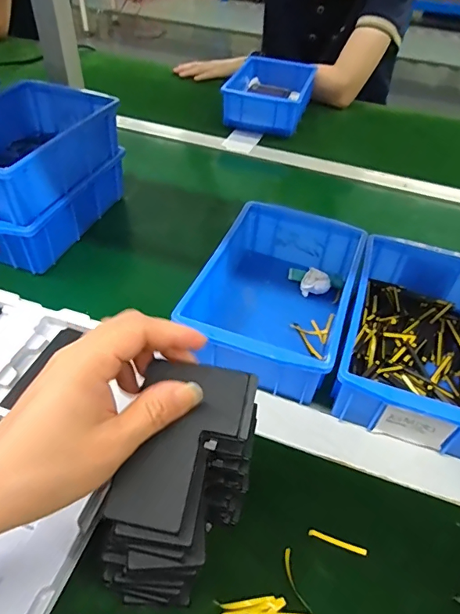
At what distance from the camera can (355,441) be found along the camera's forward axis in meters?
0.357

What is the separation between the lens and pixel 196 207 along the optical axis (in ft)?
2.087

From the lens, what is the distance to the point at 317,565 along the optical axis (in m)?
0.289

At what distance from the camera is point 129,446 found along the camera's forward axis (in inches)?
8.82

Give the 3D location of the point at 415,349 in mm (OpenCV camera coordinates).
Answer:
(175, 40, 416)

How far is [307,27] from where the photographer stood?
0.960 metres

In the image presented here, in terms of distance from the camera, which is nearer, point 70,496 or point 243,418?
point 70,496

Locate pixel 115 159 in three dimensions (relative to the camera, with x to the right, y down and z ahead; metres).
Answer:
(-0.143, -0.184, 0.549)

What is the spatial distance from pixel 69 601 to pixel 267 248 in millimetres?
376

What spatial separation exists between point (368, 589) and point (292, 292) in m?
0.278

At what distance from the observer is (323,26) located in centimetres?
94.1

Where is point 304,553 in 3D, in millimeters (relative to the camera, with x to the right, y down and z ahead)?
(50, 164, 293)

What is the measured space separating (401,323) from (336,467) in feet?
0.550

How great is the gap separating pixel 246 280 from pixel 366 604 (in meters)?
0.306

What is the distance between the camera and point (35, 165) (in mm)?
419

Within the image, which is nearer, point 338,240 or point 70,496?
point 70,496

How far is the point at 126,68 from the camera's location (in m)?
0.948

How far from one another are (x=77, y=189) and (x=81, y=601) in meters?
0.392

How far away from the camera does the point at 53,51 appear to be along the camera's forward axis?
685mm

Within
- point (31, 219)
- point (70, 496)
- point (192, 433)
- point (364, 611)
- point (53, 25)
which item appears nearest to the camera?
point (70, 496)

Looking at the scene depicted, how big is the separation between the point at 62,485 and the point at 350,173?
0.632m

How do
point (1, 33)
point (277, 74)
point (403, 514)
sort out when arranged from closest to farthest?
point (403, 514) < point (277, 74) < point (1, 33)

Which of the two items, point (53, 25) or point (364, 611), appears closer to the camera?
point (364, 611)
